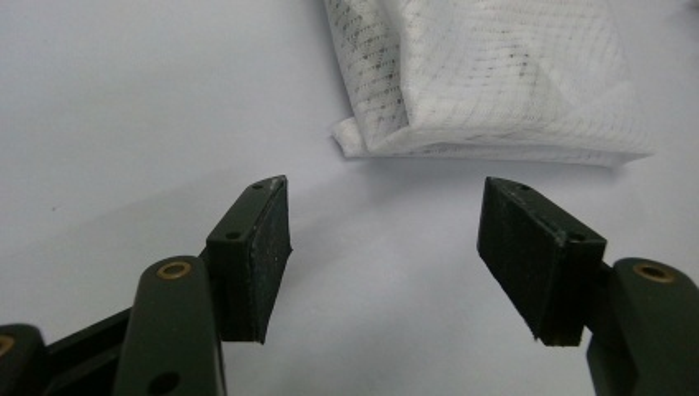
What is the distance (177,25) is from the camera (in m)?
0.16

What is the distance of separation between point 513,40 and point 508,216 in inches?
4.06

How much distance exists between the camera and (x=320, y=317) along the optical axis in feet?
0.42

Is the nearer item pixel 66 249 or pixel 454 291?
pixel 66 249

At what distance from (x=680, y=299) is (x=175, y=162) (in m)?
0.15

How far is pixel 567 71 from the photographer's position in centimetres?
15.9

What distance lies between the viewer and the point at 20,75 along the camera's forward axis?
131mm

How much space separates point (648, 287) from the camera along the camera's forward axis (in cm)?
6.3

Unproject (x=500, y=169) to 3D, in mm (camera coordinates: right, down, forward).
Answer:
(73, -14, 174)

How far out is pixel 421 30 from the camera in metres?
0.13

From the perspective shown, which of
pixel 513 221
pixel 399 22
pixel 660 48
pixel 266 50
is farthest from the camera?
pixel 660 48

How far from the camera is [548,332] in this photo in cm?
7.5

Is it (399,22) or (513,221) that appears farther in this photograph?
(399,22)

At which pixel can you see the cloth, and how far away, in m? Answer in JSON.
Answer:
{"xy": [487, 78], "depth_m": 0.139}

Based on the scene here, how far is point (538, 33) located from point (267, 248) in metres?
0.16

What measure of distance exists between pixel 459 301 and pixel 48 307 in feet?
0.46

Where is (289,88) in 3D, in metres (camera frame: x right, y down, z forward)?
(-0.027, -0.049, 0.160)

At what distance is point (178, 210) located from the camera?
0.13 m
